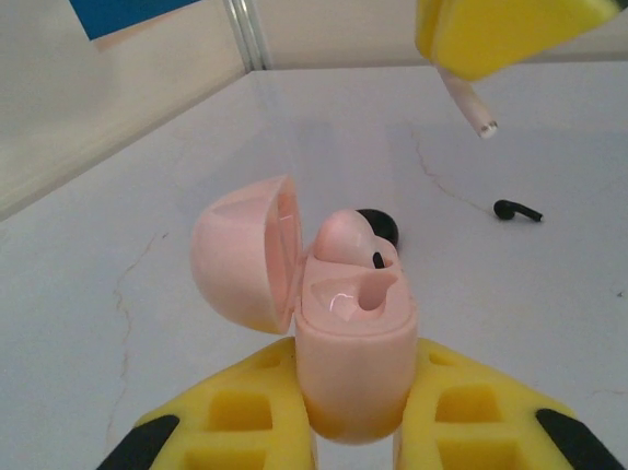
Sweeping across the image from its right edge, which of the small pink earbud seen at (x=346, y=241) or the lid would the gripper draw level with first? The small pink earbud.
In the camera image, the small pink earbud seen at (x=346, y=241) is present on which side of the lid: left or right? Right.
